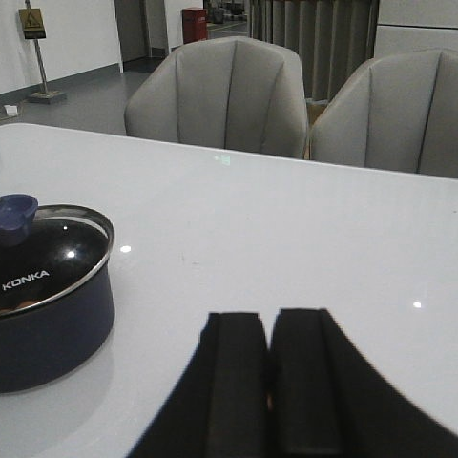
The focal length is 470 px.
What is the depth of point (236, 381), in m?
0.087
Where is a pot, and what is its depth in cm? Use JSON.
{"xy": [34, 305], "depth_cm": 37.4}
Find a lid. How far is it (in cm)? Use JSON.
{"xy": [47, 260], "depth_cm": 41.7}
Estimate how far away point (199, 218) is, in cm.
69.5
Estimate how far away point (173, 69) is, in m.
1.209
